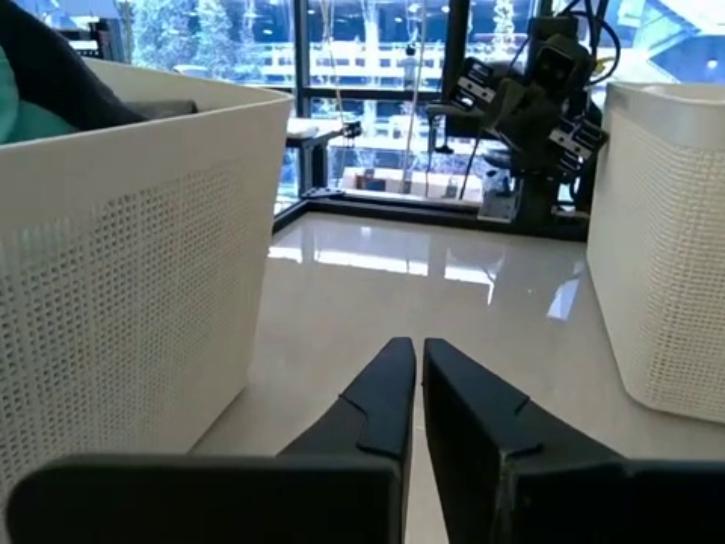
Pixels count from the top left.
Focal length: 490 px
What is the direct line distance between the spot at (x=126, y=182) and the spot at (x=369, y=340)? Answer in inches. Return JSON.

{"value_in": 11.3}

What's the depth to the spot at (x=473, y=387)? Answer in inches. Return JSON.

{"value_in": 3.1}

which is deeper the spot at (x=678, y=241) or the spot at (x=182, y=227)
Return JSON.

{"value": "spot at (x=678, y=241)"}

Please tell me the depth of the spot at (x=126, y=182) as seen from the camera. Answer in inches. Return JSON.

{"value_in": 7.5}

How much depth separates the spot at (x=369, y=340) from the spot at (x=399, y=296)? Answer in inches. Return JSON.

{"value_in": 3.4}

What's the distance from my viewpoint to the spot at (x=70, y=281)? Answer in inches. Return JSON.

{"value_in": 6.9}

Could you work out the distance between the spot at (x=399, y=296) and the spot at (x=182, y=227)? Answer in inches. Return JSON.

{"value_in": 12.8}

